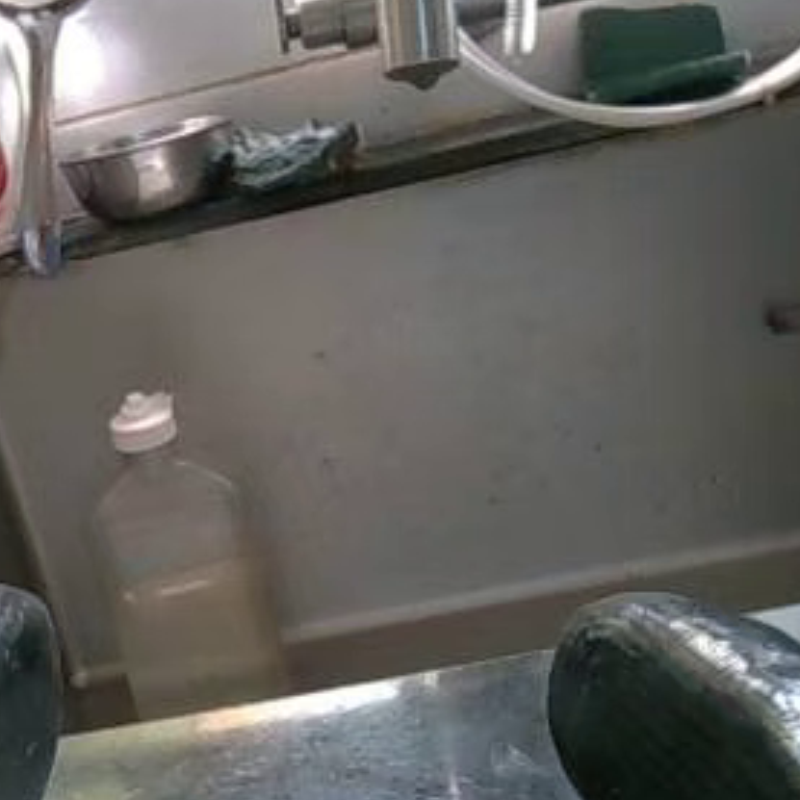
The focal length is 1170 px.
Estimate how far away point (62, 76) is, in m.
0.539
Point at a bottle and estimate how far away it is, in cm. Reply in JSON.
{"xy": [180, 573], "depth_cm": 51.9}
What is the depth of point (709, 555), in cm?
57.9
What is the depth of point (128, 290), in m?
0.536
